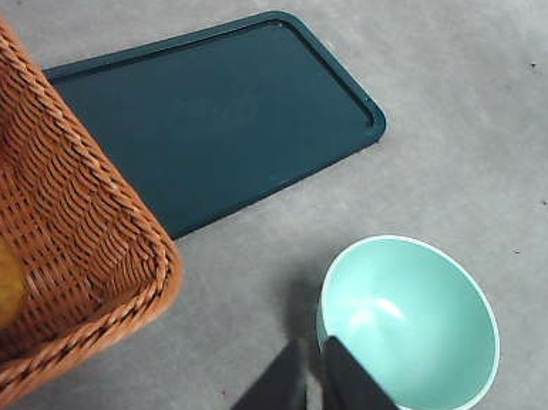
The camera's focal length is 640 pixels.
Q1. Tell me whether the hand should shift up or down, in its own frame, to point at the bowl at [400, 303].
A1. down

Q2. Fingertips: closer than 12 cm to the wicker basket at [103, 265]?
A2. no

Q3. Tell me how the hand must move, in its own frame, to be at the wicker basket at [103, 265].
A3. 12.6 cm left; 9.8 cm down; 23.9 cm forward

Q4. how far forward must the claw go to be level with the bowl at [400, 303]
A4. approximately 29.6 cm

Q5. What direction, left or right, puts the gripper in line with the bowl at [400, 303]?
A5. right

